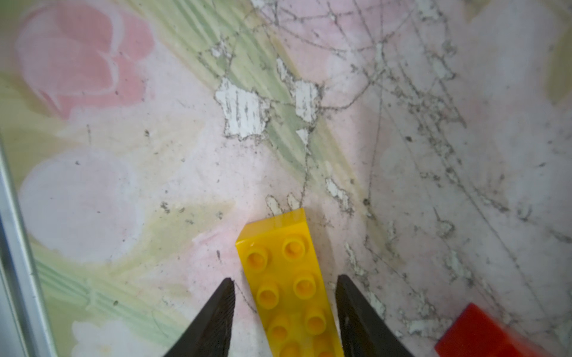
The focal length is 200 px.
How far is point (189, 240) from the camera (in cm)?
10.6
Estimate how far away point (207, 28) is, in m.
0.091
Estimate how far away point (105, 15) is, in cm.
9.2
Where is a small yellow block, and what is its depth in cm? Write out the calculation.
Pixel: (275, 247)
Edges: (255, 301), (323, 282)
Size in pixels = √((323 − 255)² + (301 − 282)²) = 71 px
Real size ≈ 2.9 cm
Depth = focal length × real size / size in pixels = 200 × 2.9 / 71 = 8.2 cm
